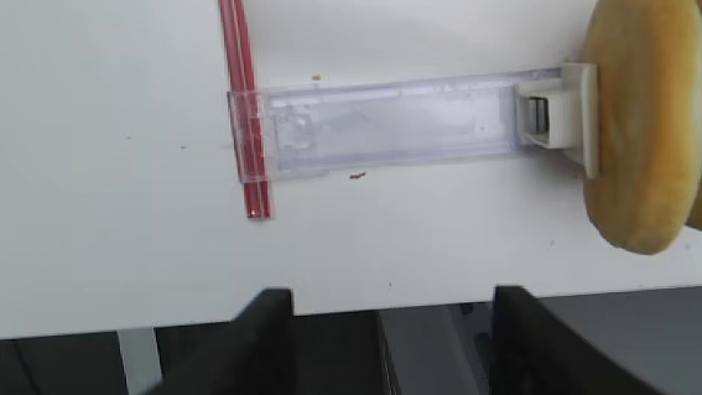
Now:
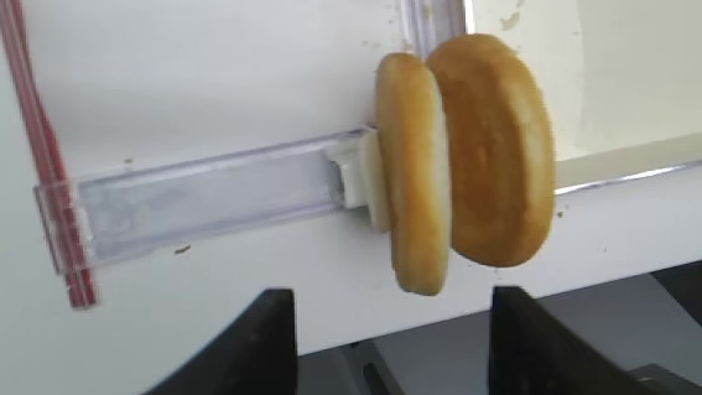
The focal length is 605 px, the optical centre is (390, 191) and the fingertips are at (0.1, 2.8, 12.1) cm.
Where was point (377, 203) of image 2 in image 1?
[590, 144]
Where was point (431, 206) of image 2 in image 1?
[686, 144]
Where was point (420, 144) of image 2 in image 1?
[679, 70]
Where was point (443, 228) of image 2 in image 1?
[695, 173]
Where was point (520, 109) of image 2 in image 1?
out of view
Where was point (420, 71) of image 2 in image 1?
out of view
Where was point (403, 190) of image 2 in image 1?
[644, 124]
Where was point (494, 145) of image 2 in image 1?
out of view
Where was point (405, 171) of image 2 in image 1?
[653, 102]
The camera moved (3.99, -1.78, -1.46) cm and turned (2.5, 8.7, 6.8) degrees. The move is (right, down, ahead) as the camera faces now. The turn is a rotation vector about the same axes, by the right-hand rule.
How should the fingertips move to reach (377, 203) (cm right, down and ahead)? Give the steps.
Same point in image 1: (590, 144)
Lens distortion: small
With the camera's turn undone = (590, 144) rotated by (-2.5, -8.7, -6.8) degrees = (487, 155)
Parallax in x = 487 − 377 = 110 px
Pixels from centre = 487 − 390 = 97 px
Depth = (focal length × move right − pixels from centre × move ahead) / parallax = (605 × 3.99 − 97 × (-1.46)) / 110 = (2413.95 − (-141.62)) / 110 = 2555.57 / 110 = 23.2 cm
Right of the camera = (x − centre x) × depth / focal length = (377 − 390) × 23.2 / 605 = -0.5 cm
Down from the camera = (y − centre y) × depth / focal length = (203 − 191) × 23.2 / 605 = 0.5 cm
From the fingertips = (right, down, depth) − fingertips = (-0.5, 0.5, 23.2) − (0.1, 2.8, 12.1) = (-0.6, -2.3, 11.1) cm
Is that point where the fingertips would close? no
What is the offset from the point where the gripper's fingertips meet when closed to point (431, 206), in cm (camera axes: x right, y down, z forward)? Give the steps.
Same point in image 1: (686, 144)
Lens distortion: small
With the camera's turn undone = (686, 144) rotated by (-2.5, -8.7, -6.8) degrees = (573, 145)
Parallax in x = 573 − 431 = 142 px
Pixels from centre = 573 − 390 = 183 px
Depth = (focal length × move right − pixels from centre × move ahead) / parallax = (605 × 3.99 − 183 × (-1.46)) / 142 = (2413.95 − (-267.18)) / 142 = 2681.13 / 142 = 18.9 cm
Right of the camera = (x − centre x) × depth / focal length = (431 − 390) × 18.9 / 605 = 1.3 cm
Down from the camera = (y − centre y) × depth / focal length = (206 − 191) × 18.9 / 605 = 0.5 cm
From the fingertips = (right, down, depth) − fingertips = (1.3, 0.5, 18.9) − (0.1, 2.8, 12.1) = (1.2, -2.3, 6.8) cm
Is that point where the fingertips would close? no
